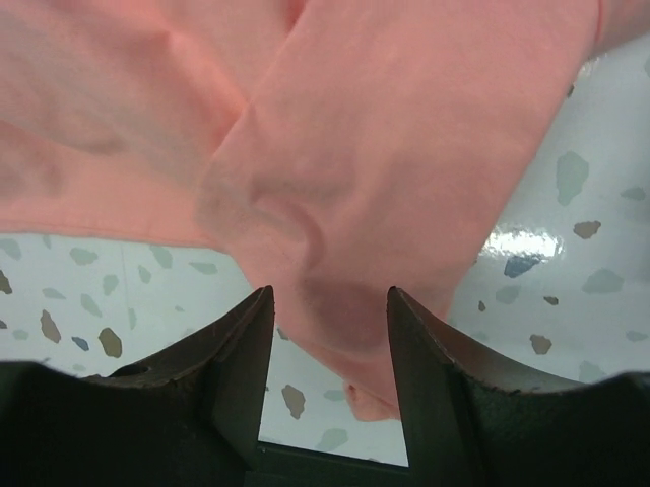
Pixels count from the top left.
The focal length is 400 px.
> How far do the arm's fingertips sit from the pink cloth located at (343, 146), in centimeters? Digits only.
5.6
